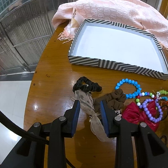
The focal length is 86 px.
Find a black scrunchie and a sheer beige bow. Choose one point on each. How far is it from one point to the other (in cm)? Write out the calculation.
Black scrunchie: pixel (87, 86), depth ≈ 16.4 cm
Sheer beige bow: pixel (86, 102), depth ≈ 15.6 cm
Difference across the image ≈ 3.0 cm
Depth difference = 16.4 - 15.6 = 0.8 cm
Total distance = √(difference across the image² + depth difference²) = √(3.0² + 0.8²) = 3.1 cm
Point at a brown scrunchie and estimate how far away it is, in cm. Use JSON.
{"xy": [115, 99], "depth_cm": 17.0}
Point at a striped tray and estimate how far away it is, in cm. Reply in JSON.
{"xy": [104, 64], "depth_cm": 20.9}
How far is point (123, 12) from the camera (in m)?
0.262
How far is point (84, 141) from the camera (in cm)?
14.6
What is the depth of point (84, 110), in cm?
15.4
